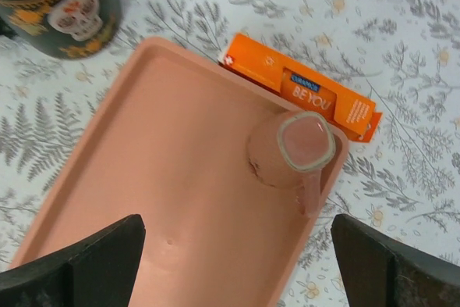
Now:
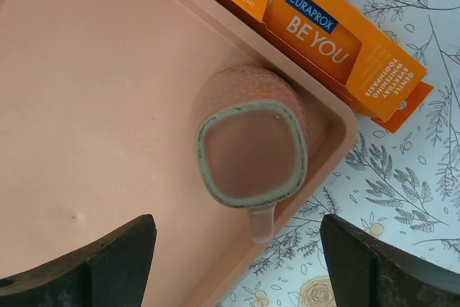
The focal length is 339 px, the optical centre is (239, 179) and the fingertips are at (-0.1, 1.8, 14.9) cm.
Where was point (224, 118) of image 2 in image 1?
[289, 123]
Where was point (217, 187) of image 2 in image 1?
[291, 161]
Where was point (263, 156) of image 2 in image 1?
[311, 140]
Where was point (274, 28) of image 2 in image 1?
[286, 95]
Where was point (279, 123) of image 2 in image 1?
[315, 122]
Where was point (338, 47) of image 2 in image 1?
[323, 99]
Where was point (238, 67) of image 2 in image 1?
[270, 118]
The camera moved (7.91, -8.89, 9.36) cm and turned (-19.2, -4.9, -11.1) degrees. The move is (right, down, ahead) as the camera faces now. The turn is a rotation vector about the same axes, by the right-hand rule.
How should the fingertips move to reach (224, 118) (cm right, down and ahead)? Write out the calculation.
Same point in image 1: (289, 123)
Lens distortion: small
Corrected for the turn = (289, 123) rotated by (19.2, 4.9, 11.1) degrees = (350, 9)
Parallax in x = 350 - 224 = 126 px
Pixels from centre = 350 - 239 = 111 px
Depth = (focal length * move right - pixels from centre * move ahead) / parallax = (339 * 7.91 - 111 * 9.36) / 126 = (2681.49 - 1038.96) / 126 = 1642.53 / 126 = 13.0 cm
Right of the camera = (x - centre x) * depth / focal length = (224 - 239) * 13.0 / 339 = -0.6 cm
Down from the camera = (y - centre y) * depth / focal length = (118 - 179) * 13.0 / 339 = -2.3 cm
From the fingertips = (right, down, depth) - fingertips = (-0.6, -2.3, 13.0) - (-0.1, 1.8, 14.9) = (-0.5, -4.1, -1.9) cm
Would the fingertips close on that exact spot? no
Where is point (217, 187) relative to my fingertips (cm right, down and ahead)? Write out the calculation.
Same point in image 1: (291, 161)
Lens distortion: small
Corrected for the turn = (291, 161) rotated by (19.2, 4.9, 11.1) degrees = (341, 54)
Parallax in y = 54 - 187 = -133 px
Pixels from centre = 54 - 179 = -125 px
Depth = (focal length * move down - pixels from centre * move ahead) / parallax = (339 * (-8.89) - (-125) * 9.36) / (-133) = (-3013.71 - (-1170)) / (-133) = -1843.71 / (-133) = 13.9 cm
Right of the camera = (x - centre x) * depth / focal length = (217 - 239) * 13.9 / 339 = -0.9 cm
Down from the camera = (y - centre y) * depth / focal length = (187 - 179) * 13.9 / 339 = 0.3 cm
From the fingertips = (right, down, depth) - fingertips = (-0.9, 0.3, 13.9) - (-0.1, 1.8, 14.9) = (-0.8, -1.5, -1.0) cm
Would the fingertips close on that exact spot? no
